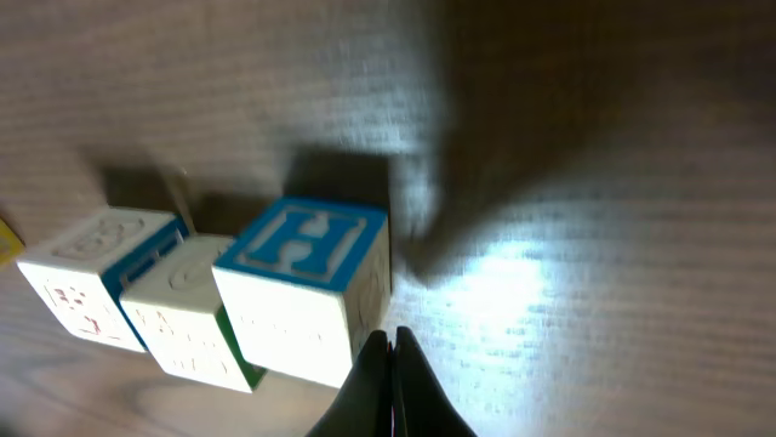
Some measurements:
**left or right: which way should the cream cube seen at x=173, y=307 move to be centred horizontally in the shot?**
Right.

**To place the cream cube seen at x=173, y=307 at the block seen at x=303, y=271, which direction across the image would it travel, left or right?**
Right.

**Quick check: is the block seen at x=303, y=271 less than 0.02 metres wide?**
No.

